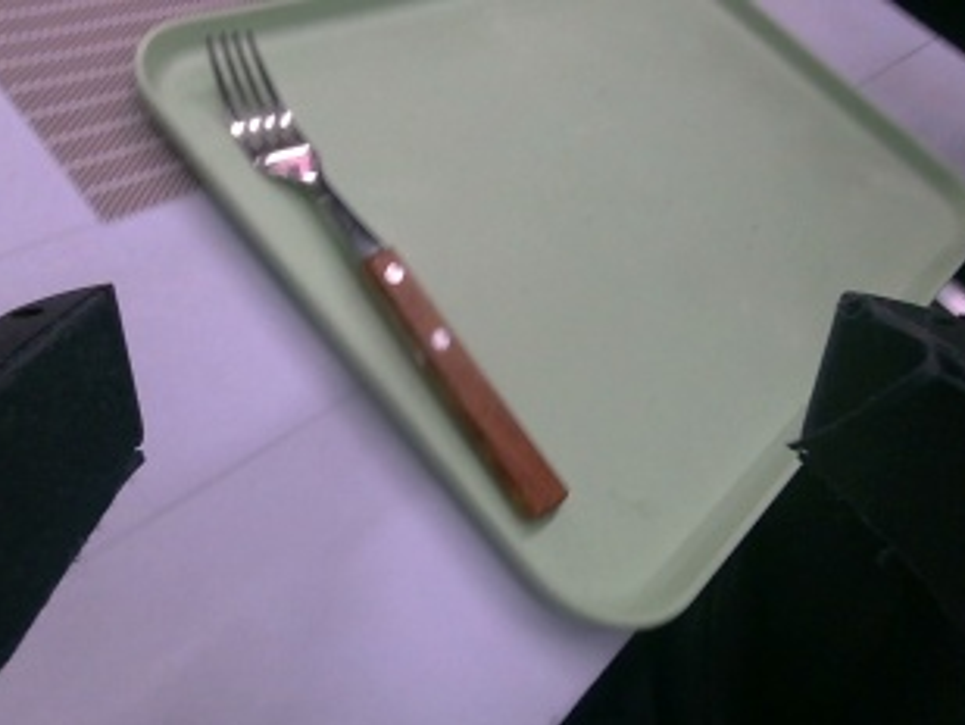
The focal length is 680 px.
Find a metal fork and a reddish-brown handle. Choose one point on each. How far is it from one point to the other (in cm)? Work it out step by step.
Metal fork: pixel (276, 145), depth ≈ 24.9 cm
Reddish-brown handle: pixel (538, 492), depth ≈ 19.9 cm
Gap in the image plane ≈ 14.8 cm
Depth gap = 24.9 − 19.9 = 5.0 cm
Total distance = √(gap in the image plane² + depth gap²) = √(14.8² + 5.0²) = 15.6 cm
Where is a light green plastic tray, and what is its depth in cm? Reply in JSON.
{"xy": [632, 185], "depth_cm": 30.3}
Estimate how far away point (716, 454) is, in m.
0.24
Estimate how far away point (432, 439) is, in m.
0.20
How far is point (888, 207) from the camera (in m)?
0.36
